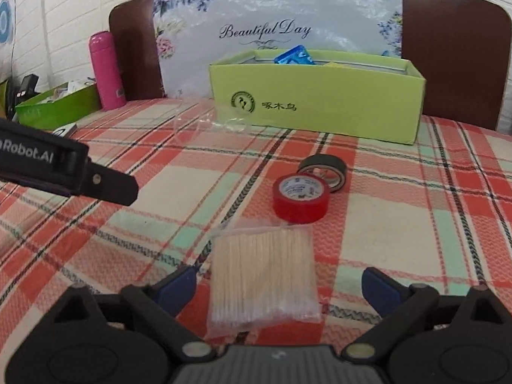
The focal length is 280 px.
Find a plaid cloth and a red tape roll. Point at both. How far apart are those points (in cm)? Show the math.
Plaid cloth: at (464, 207), depth ≈ 22.7 cm
Red tape roll: at (301, 197), depth ≈ 21.4 cm
Offset across the image ≈ 16.2 cm
Depth offset = 22.7 - 21.4 = 1.3 cm
Distance = √(offset across the image² + depth offset²) = √(16.2² + 1.3²) = 16.3 cm
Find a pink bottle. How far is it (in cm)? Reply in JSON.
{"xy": [102, 51], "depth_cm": 46.6}
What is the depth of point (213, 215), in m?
0.227
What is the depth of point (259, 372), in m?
0.050
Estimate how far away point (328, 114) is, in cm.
33.2
